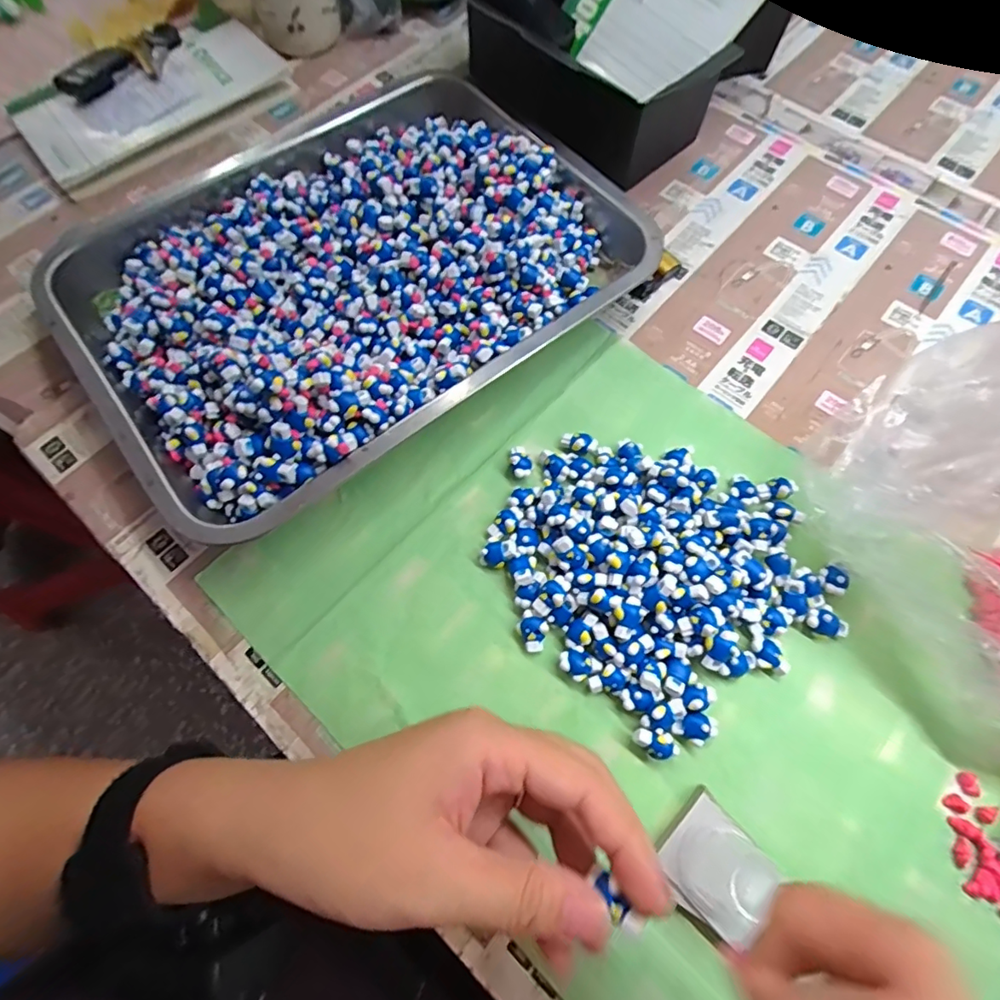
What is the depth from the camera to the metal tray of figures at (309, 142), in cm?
34.6
